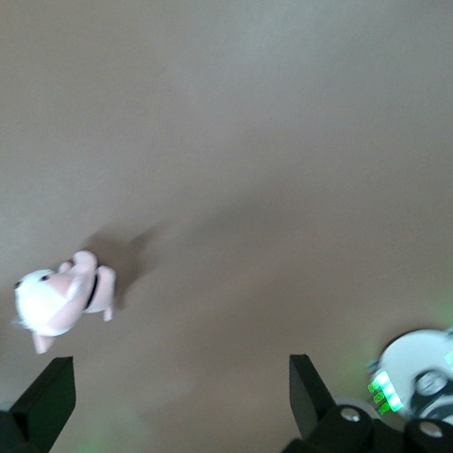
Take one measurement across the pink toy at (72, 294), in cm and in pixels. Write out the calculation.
True size ≈ 18.1 cm
Edges: (21, 320), (114, 274)
Apparent size = √((114 − 21)² + (320 − 274)²) = 104 px
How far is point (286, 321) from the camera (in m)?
0.711
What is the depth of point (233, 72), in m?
0.566
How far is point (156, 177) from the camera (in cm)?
64.4
